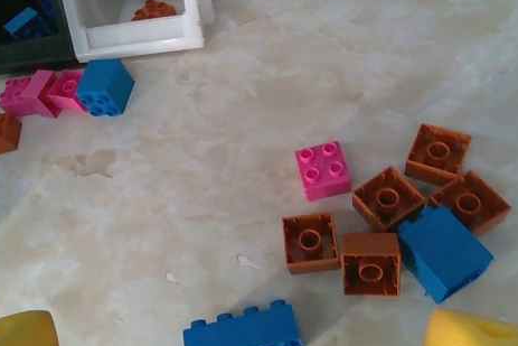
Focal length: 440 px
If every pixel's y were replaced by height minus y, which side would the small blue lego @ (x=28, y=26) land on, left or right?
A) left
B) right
A

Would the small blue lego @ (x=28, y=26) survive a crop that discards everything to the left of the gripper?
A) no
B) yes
A

